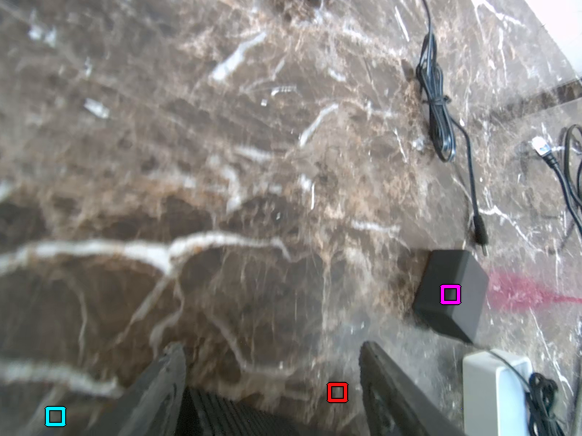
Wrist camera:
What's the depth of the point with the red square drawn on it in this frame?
The point with the red square drawn on it sits about 139 millimeters away.
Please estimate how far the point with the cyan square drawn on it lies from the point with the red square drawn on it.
125 millimeters or so.
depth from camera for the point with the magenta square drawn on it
167 millimeters or so.
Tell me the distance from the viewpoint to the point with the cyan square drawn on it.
73 millimeters from the camera.
